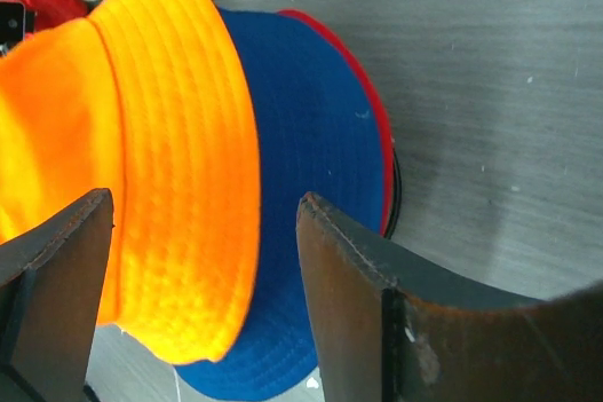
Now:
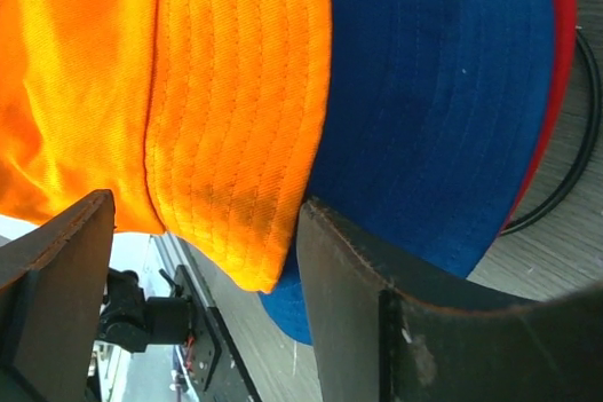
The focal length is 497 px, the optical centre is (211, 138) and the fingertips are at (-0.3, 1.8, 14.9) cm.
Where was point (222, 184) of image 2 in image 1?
[190, 279]
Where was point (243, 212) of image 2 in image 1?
[207, 298]
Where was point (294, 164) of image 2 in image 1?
[244, 259]
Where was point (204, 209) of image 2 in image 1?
[172, 299]
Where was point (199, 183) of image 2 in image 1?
[170, 280]
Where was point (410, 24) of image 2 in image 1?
[290, 141]
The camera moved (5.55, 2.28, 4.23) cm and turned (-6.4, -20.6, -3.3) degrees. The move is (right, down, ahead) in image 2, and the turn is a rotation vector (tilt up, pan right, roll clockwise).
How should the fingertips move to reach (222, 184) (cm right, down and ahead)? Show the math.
Same point in image 1: (190, 279)
Lens distortion: small
Corrected for the turn = (190, 279) rotated by (6.4, 20.6, 3.3) degrees = (366, 229)
Disparity in x = 366 − 222 = 144 px
Pixels from centre = 366 − 211 = 155 px
Depth = (focal length × move right − pixels from centre × move ahead) ÷ disparity = (497 × 5.55 − 155 × 4.23) ÷ 144 = (2758.35 − 655.65) ÷ 144 = 2102.7 ÷ 144 = 14.6 cm
Right of the camera = (x − centre x) × depth ÷ focal length = (222 − 211) × 14.6 ÷ 497 = 0.3 cm
Down from the camera = (y − centre y) × depth ÷ focal length = (184 − 138) × 14.6 ÷ 497 = 1.4 cm
From the fingertips = (right, down, depth) − fingertips = (0.3, 1.4, 14.6) − (-0.3, 1.8, 14.9) = (0.6, -0.4, -0.3) cm
Between the fingers? yes
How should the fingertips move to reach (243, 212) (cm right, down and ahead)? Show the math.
Same point in image 1: (207, 298)
Lens distortion: small
Corrected for the turn = (207, 298) rotated by (6.4, 20.6, 3.3) degrees = (382, 251)
Disparity in x = 382 − 243 = 139 px
Pixels from centre = 382 − 211 = 171 px
Depth = (focal length × move right − pixels from centre × move ahead) ÷ disparity = (497 × 5.55 − 171 × 4.23) ÷ 139 = (2758.35 − 723.33) ÷ 139 = 2035.02 ÷ 139 = 14.6 cm
Right of the camera = (x − centre x) × depth ÷ focal length = (243 − 211) × 14.6 ÷ 497 = 0.9 cm
Down from the camera = (y − centre y) × depth ÷ focal length = (212 − 138) × 14.6 ÷ 497 = 2.2 cm
From the fingertips = (right, down, depth) − fingertips = (0.9, 2.2, 14.6) − (-0.3, 1.8, 14.9) = (1.2, 0.4, -0.3) cm
Between the fingers? yes
